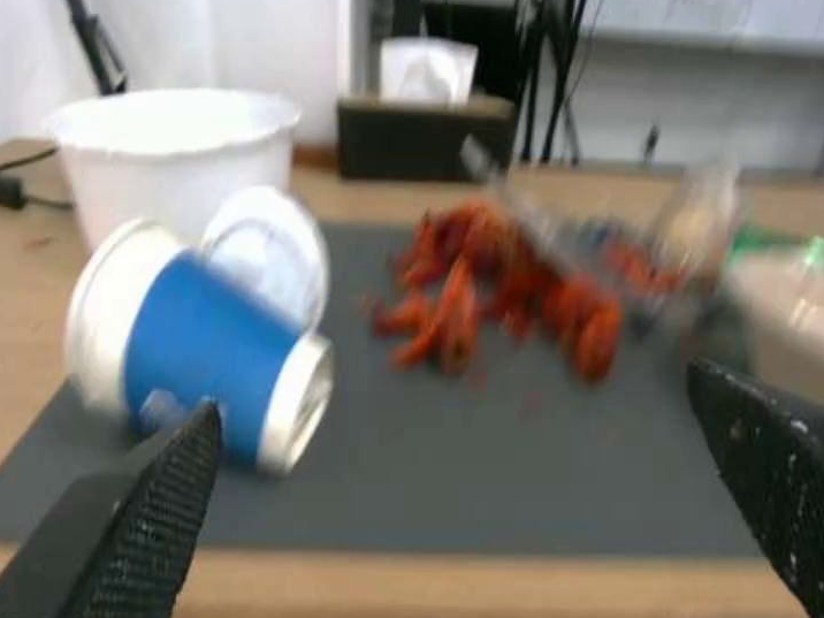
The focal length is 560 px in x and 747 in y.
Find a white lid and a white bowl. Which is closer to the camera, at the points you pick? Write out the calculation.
White lid: at (264, 239), depth ≈ 35.8 cm
White bowl: at (163, 153), depth ≈ 43.1 cm
Depths: 35.8 < 43.1
Closer: white lid
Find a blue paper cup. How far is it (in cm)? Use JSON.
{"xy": [163, 335], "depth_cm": 29.4}
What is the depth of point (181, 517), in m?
0.10
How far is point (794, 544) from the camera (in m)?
0.09
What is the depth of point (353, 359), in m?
0.41
